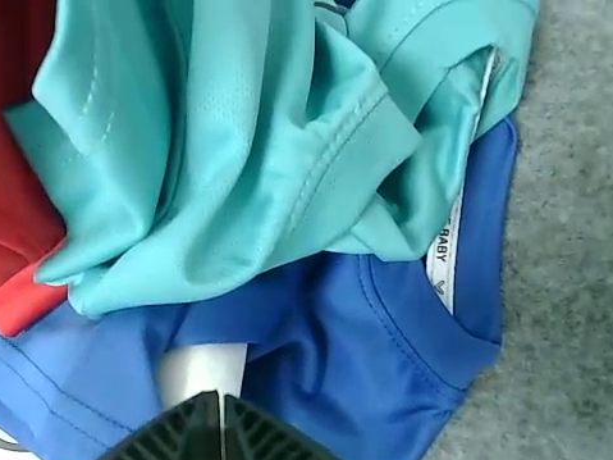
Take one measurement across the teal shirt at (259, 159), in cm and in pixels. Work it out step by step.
True size ≈ 13.9 cm
Endpoints: (28, 159), (466, 159)
Size in the image = 466 − 28 = 438 px
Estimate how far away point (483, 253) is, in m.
0.22
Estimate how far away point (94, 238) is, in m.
0.16
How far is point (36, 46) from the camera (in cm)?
14.8
